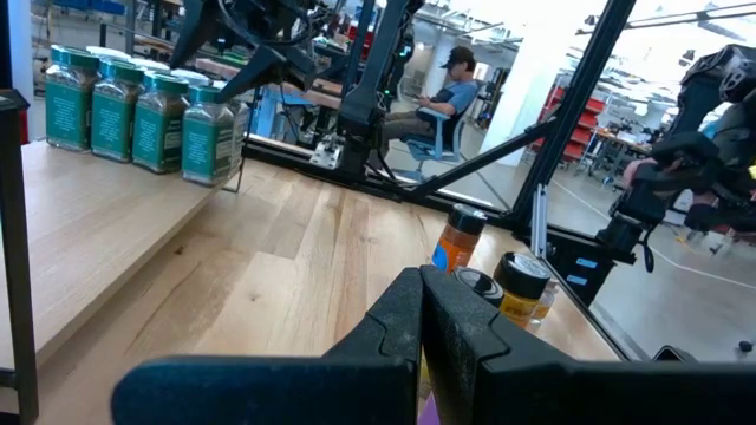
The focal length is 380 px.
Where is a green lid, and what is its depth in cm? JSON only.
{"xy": [75, 57], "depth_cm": 39.2}
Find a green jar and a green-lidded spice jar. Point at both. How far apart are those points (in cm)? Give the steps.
Green jar: at (119, 86), depth ≈ 40.4 cm
Green-lidded spice jar: at (161, 104), depth ≈ 40.9 cm
Difference across the image ≈ 4.5 cm
Depth difference = 40.9 − 40.4 = 0.5 cm
Straight-line distance = √(difference across the image² + depth difference²) = √(4.5² + 0.5²) = 4.5 cm
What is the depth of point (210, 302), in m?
0.34
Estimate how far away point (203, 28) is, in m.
0.40
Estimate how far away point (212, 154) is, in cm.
43.5
